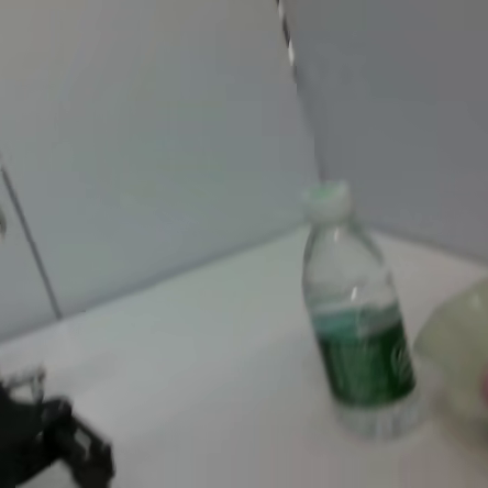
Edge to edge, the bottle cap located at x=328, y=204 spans 1.2 in.
